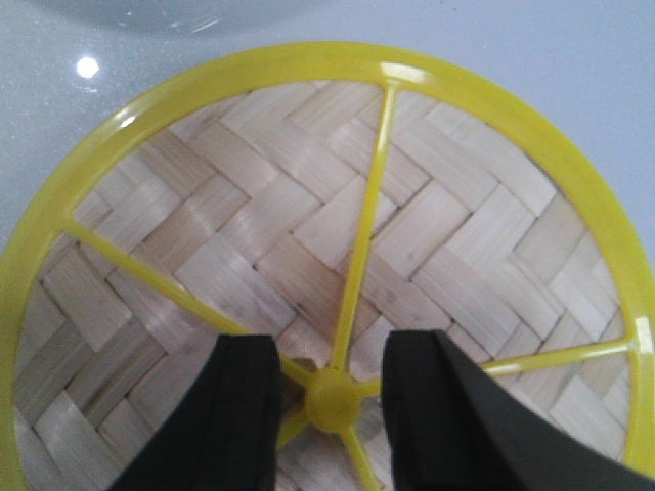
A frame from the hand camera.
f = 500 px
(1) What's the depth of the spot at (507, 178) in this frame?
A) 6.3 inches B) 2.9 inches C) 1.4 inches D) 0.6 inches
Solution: A
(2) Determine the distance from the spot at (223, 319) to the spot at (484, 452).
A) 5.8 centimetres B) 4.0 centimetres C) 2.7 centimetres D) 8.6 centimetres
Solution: D
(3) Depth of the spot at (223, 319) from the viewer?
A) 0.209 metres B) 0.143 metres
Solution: B
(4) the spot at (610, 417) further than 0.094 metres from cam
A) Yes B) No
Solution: A
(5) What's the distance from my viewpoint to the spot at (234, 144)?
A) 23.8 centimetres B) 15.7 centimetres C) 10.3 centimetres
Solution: B
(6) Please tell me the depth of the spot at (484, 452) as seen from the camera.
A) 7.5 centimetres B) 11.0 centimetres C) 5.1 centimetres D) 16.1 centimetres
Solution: A
